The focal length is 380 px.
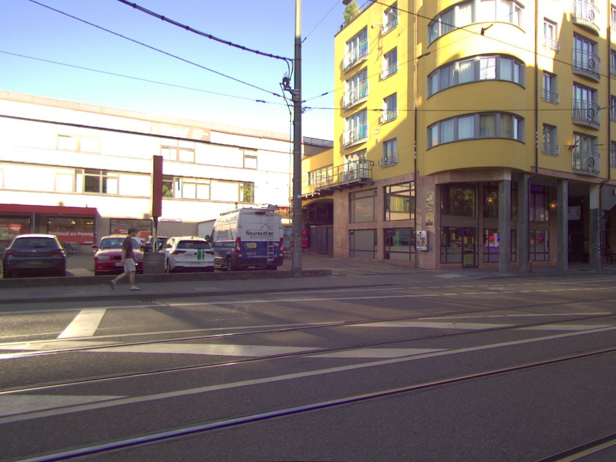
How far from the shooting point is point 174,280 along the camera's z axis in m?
13.7

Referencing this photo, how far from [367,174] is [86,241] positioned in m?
21.3

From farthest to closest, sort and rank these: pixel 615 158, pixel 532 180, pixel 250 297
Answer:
pixel 615 158 > pixel 532 180 > pixel 250 297

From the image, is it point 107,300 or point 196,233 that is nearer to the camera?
point 107,300

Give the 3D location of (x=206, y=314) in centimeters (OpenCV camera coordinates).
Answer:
(-281, 222, 1042)

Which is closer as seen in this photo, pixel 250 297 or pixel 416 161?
pixel 250 297

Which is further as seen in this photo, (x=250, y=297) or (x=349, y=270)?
(x=349, y=270)

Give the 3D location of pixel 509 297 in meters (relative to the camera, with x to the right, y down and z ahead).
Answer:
(6.51, 2.05, 12.31)

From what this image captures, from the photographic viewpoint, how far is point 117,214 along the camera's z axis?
95.6 ft

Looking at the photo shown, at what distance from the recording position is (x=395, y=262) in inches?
918

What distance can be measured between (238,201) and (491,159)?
21.8 m

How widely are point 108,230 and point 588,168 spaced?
106ft

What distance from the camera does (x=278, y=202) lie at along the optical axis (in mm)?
35843

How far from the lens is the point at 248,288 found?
47.0ft

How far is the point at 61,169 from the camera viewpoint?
27484mm

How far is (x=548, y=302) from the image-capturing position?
1095 centimetres

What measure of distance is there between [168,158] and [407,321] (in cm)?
2765

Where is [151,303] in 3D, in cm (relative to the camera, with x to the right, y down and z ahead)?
(-493, 220, 1181)

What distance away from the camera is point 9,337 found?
8.17 m

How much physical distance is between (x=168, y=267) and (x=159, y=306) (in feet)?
8.82

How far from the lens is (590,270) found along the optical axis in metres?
22.1

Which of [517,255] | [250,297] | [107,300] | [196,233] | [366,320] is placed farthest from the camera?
[196,233]

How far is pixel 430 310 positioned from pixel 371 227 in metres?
15.1
